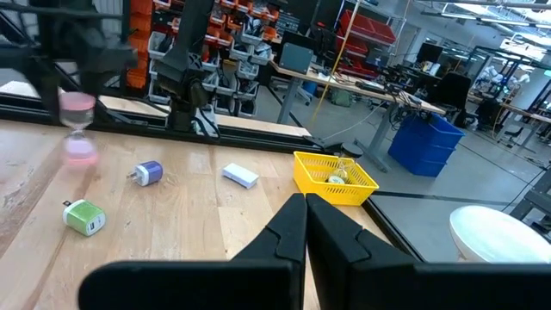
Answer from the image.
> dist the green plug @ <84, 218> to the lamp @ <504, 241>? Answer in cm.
45.2 cm.
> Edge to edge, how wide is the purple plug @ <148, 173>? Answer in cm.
4.8 cm.
